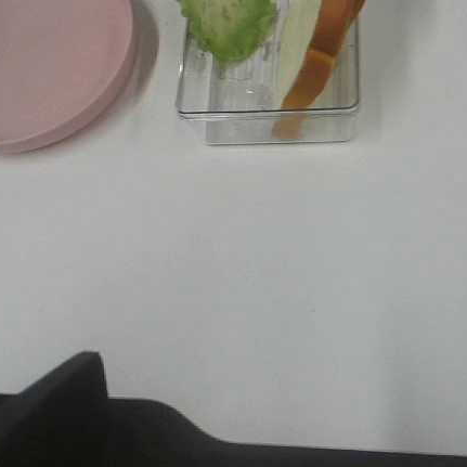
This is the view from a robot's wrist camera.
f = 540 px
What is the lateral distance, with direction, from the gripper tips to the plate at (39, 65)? Close to 0.208 meters left.
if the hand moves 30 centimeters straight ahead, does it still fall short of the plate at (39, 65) Yes.
